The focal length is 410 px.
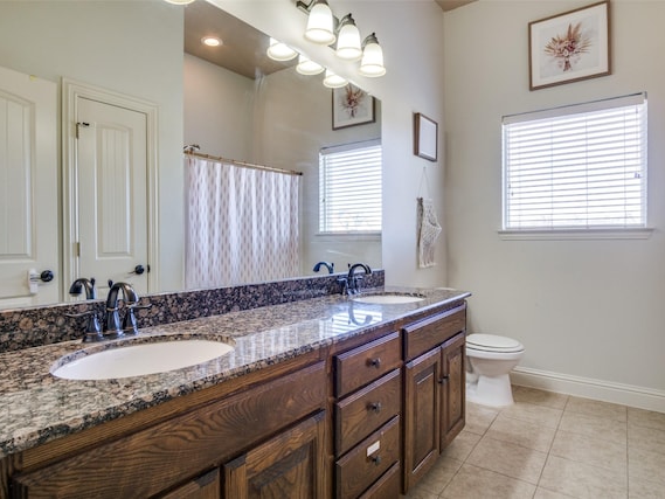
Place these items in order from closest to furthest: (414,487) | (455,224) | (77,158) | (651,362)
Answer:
(77,158), (414,487), (651,362), (455,224)

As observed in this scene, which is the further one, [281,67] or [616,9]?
[616,9]

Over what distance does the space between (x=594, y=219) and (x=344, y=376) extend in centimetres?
241

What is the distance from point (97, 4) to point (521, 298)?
3.01 meters

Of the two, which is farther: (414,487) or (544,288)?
(544,288)

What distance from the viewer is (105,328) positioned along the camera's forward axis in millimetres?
1114

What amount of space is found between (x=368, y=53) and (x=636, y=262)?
7.08ft

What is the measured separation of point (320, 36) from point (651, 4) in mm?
2214

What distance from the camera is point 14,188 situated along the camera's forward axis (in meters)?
0.99

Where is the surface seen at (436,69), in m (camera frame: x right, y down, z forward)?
(0.81, -1.40, 3.18)

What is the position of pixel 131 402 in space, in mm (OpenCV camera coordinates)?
(-340, 259, 685)

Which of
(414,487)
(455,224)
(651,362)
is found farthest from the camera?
(455,224)

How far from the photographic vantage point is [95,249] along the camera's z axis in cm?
116

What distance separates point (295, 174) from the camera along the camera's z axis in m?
1.96

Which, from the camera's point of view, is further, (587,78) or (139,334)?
(587,78)

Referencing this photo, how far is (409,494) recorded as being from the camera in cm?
176

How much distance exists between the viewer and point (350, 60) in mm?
2204

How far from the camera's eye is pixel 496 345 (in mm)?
2652

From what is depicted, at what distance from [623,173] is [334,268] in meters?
2.04

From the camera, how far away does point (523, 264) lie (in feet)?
9.95

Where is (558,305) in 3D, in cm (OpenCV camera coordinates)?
(161, 40, 291)

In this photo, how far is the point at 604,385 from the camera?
2767 millimetres

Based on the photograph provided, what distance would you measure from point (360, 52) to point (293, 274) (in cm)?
119
